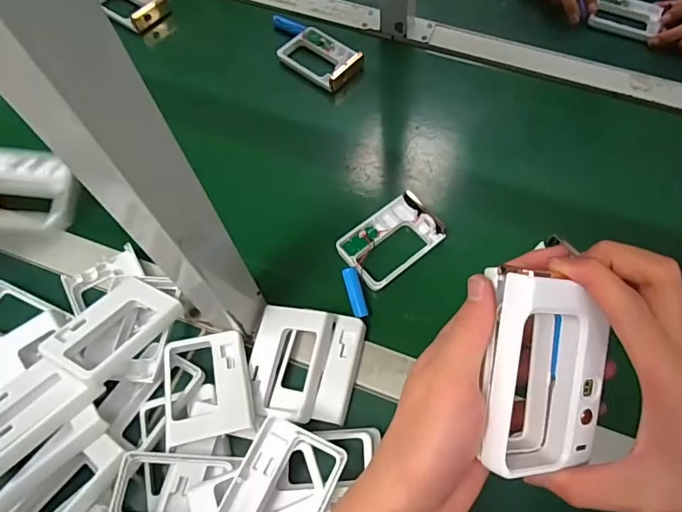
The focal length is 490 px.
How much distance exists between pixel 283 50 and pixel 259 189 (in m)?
0.233

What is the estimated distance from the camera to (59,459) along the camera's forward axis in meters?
0.399

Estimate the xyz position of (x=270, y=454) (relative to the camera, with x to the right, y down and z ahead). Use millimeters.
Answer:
(-50, 146, 371)

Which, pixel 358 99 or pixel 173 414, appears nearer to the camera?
pixel 173 414

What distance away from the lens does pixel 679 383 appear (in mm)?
203

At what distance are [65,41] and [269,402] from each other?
31.6cm

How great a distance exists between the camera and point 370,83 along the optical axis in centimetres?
64.1

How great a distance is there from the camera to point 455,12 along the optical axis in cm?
69.0

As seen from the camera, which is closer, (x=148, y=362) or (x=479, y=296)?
(x=479, y=296)

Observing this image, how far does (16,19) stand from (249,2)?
60.2 centimetres

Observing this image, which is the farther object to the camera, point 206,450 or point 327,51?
point 327,51

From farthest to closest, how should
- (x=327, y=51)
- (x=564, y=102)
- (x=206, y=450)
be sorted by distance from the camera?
(x=327, y=51), (x=564, y=102), (x=206, y=450)

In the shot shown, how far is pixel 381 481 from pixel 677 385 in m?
0.138

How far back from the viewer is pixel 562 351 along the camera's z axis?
0.784 ft

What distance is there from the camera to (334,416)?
413 mm

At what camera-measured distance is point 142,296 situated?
45.3 centimetres

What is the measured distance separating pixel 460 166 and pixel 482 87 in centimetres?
13.1

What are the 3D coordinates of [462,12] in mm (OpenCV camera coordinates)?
(179, -354, 687)

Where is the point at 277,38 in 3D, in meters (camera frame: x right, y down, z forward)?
(-0.083, -0.293, 0.662)

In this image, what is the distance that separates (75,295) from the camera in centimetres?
49.3

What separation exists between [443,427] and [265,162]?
1.234 ft

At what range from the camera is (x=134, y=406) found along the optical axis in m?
0.441

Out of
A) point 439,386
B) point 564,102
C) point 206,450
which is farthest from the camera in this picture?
point 564,102
